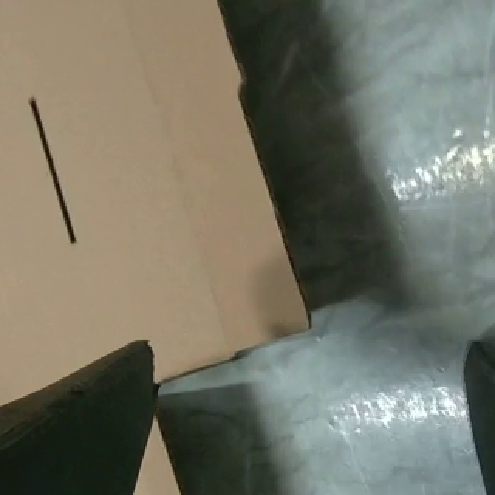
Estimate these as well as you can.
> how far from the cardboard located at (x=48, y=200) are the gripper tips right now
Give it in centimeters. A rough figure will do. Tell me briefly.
approx 16 centimetres
